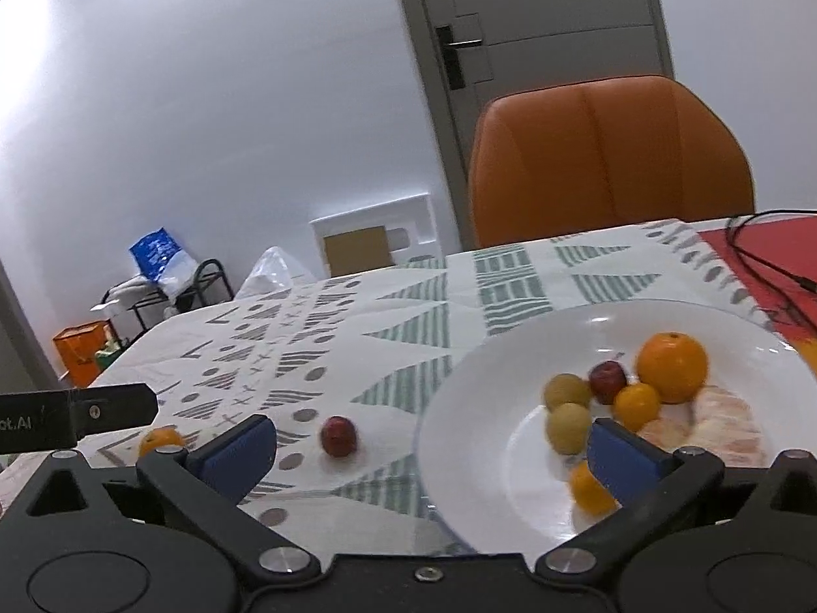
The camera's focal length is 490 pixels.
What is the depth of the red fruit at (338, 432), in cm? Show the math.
Actual size ≈ 2.6 cm
Edge pixels: (338, 416), (338, 458)
Size in pixels = 458 - 416 = 42 px
Depth = focal length * actual size / size in pixels = 490 * 2.6 / 42 = 30.3 cm
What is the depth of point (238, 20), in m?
1.486
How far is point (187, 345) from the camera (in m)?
0.513
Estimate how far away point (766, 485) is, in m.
0.066
